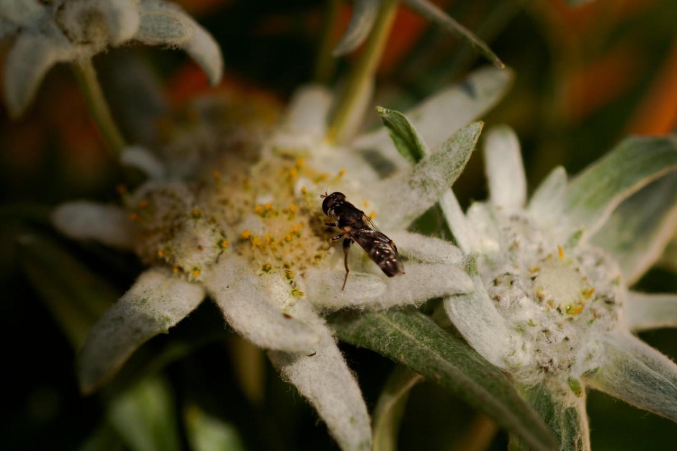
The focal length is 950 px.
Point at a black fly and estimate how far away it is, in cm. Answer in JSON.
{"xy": [360, 234], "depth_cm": 6.6}
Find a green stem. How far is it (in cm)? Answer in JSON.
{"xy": [98, 106], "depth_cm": 7.3}
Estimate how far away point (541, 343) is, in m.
0.06
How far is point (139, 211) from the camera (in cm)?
7.1
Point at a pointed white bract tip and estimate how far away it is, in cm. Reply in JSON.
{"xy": [135, 323], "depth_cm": 6.2}
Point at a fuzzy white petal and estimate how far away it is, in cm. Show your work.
Position in the image: (446, 111)
Opposite edges: (355, 147), (512, 74)
Size in the image = sqrt((512 - 355)^2 + (147 - 74)^2) = 173 px
True size: about 1.4 cm
Distance from the camera = focal length * true size / size in the image = 950 * 1.4 / 173 = 7.7 cm
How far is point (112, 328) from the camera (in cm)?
6.1
